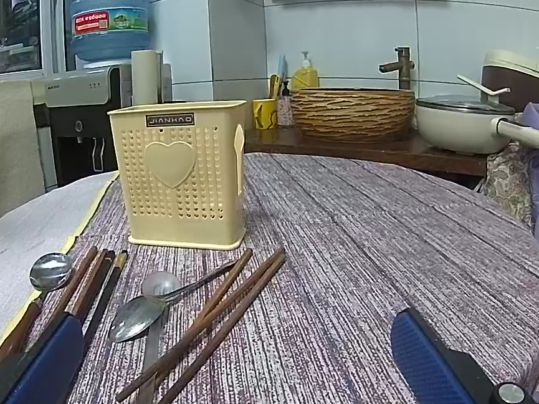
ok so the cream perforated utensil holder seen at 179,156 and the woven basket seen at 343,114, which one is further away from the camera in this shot the woven basket
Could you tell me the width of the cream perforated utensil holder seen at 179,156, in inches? 5.3 inches wide.
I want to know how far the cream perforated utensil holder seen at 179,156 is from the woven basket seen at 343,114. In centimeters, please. 67.4 centimeters or so.
